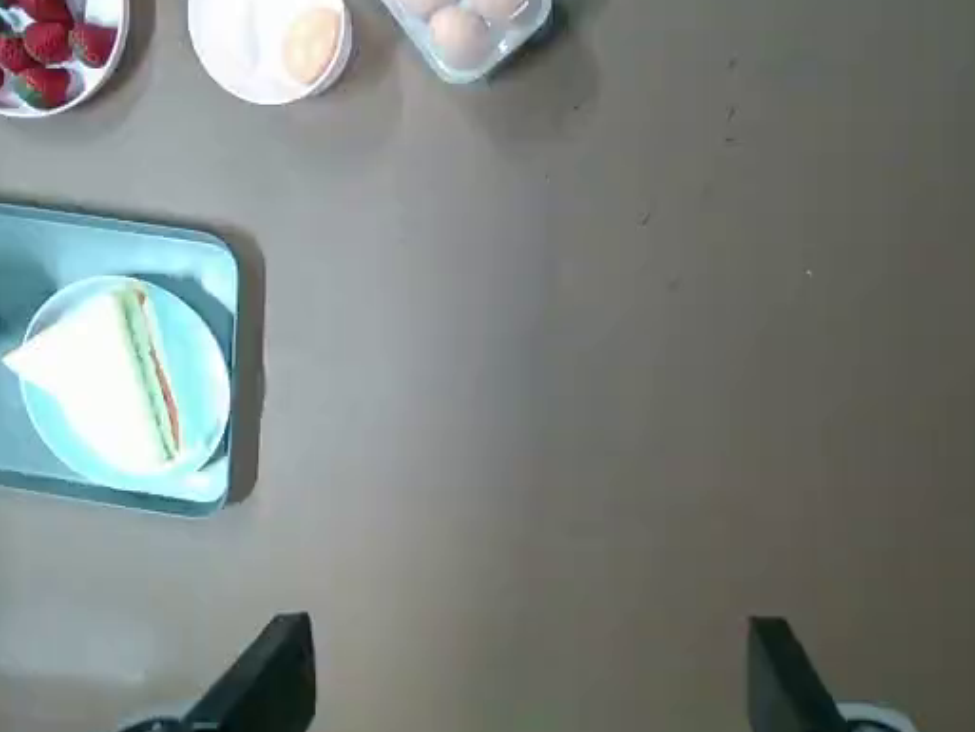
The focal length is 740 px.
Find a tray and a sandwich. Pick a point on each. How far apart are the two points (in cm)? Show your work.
Tray: at (27, 251), depth ≈ 61.8 cm
Sandwich: at (99, 360), depth ≈ 56.5 cm
Offset across the image ≈ 13.3 cm
Depth offset = 61.8 - 56.5 = 5.3 cm
Total distance = √(offset across the image² + depth offset²) = √(13.3² + 5.3²) = 14.3 cm
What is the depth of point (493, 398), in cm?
61.1
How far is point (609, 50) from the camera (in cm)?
55.3
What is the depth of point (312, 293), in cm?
60.8
